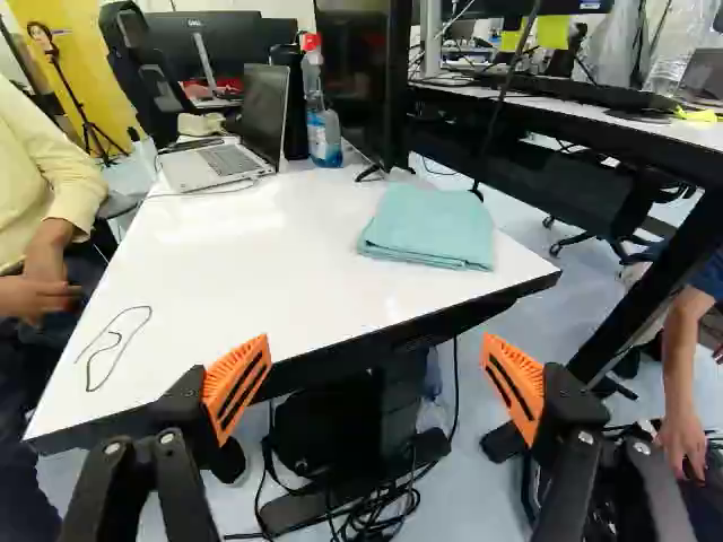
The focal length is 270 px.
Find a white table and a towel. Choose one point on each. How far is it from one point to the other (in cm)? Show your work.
White table: at (260, 271), depth ≈ 36.2 cm
Towel: at (430, 226), depth ≈ 42.7 cm
Gap across the image ≈ 25.4 cm
Depth gap = 42.7 - 36.2 = 6.5 cm
Total distance = sqrt(gap across the image^2 + depth gap^2) = sqrt(25.4^2 + 6.5^2) = 26.2 cm
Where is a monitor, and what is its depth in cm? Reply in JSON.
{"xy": [365, 95], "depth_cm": 56.7}
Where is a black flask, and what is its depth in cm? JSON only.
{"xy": [294, 107], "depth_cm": 67.5}
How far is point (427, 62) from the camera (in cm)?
76.2
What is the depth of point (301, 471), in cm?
80.4
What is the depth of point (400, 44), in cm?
45.1
